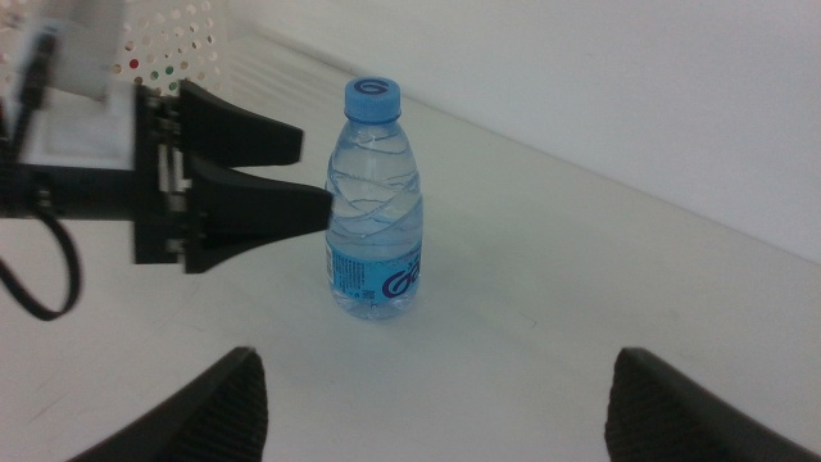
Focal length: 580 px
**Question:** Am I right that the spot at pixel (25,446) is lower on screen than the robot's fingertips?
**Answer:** Yes

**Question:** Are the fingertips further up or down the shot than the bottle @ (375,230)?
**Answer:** Down

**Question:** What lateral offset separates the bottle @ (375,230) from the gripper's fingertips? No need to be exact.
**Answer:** Left by 1 in

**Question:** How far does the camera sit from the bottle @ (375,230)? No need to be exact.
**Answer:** Roughly 14 in

